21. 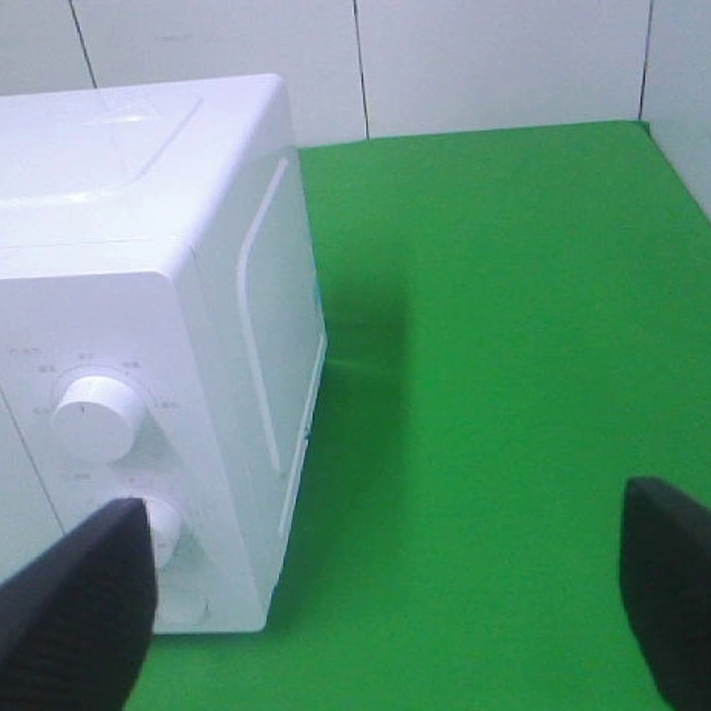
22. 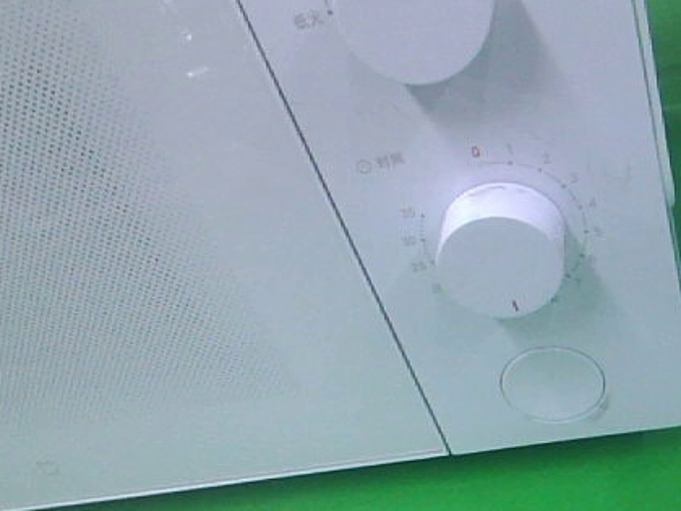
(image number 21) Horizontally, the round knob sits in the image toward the left.
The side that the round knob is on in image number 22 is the right.
